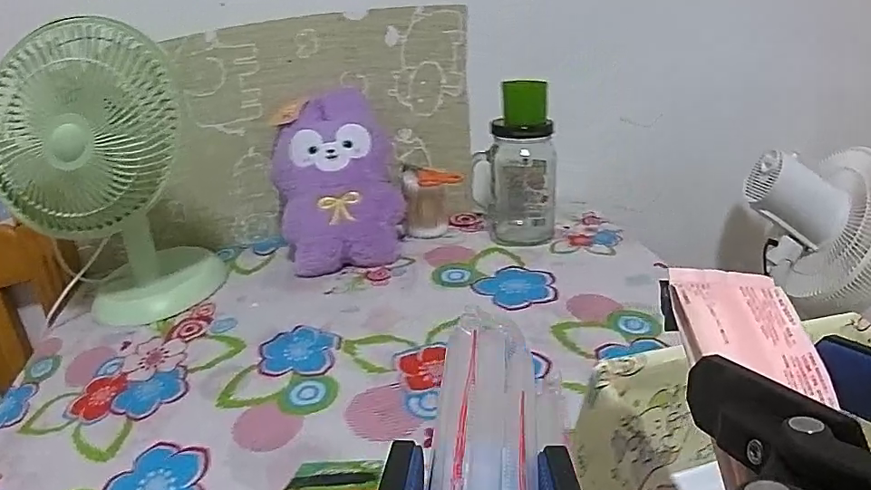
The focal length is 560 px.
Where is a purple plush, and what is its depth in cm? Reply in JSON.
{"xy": [343, 206], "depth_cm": 58.0}
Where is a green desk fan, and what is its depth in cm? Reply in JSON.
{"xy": [77, 112], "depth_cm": 37.1}
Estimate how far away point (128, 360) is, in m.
0.458
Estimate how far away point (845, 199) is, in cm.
69.5
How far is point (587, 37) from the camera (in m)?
0.687
